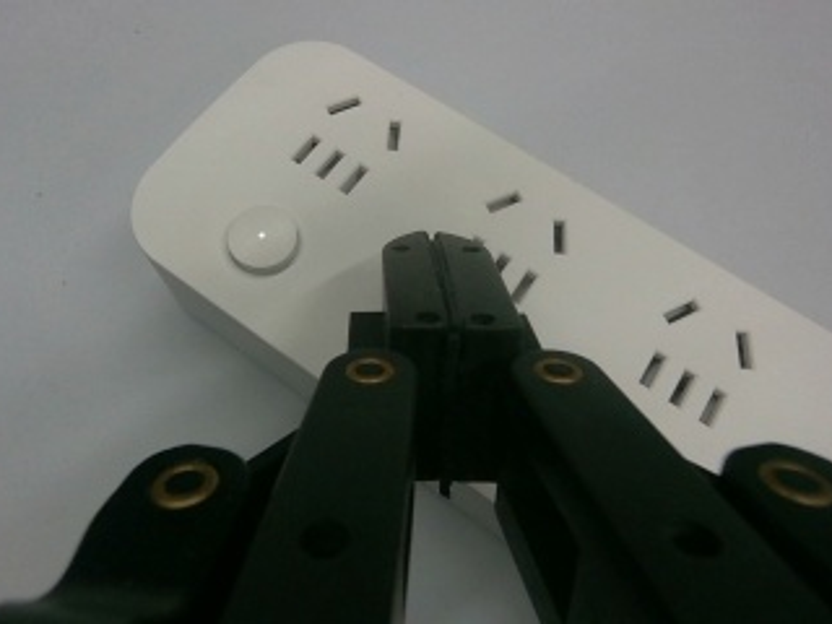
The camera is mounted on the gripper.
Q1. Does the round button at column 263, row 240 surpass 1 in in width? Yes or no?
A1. No.

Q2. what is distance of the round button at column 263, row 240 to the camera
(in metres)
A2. The camera is 0.11 m from the round button at column 263, row 240.

